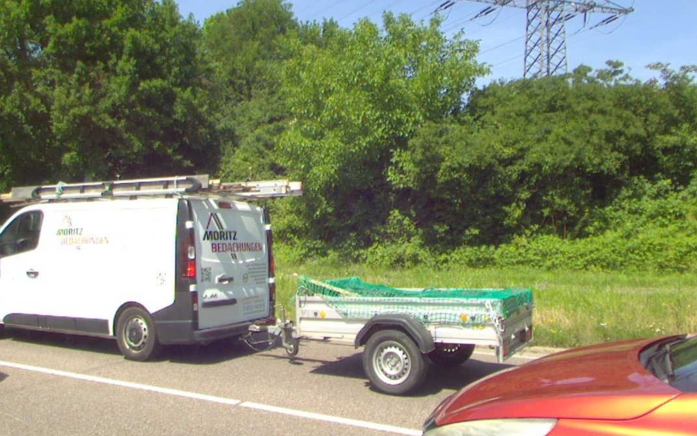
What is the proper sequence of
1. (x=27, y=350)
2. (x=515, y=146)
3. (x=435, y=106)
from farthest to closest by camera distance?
(x=435, y=106), (x=515, y=146), (x=27, y=350)

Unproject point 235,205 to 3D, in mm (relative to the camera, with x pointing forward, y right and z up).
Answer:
(8014, -1435, 151)

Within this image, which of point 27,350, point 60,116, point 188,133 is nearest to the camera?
point 27,350

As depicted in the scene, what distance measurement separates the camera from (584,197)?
1768cm

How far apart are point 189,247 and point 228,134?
70.5ft

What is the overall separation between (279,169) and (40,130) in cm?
993

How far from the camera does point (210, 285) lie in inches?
293

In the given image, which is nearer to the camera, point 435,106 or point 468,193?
point 468,193

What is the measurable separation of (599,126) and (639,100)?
4.08 ft

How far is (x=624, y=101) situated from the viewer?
63.6 ft

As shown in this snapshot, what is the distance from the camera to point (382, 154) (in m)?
20.2

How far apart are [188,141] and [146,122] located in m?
2.22

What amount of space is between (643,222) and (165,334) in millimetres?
14701

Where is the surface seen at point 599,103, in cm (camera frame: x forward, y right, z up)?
(1845, 692, 306)

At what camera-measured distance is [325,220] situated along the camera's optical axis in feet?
73.1

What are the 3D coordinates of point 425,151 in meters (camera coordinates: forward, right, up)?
(17.81, 2.10, 1.74)

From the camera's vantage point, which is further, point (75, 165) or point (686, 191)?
point (75, 165)

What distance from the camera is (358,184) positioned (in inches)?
773

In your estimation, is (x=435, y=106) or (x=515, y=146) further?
(x=435, y=106)

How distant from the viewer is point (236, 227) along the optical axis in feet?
26.1

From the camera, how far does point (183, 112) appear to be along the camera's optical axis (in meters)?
24.4

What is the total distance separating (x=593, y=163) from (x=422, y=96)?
4.91 metres

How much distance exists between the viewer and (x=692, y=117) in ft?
61.2
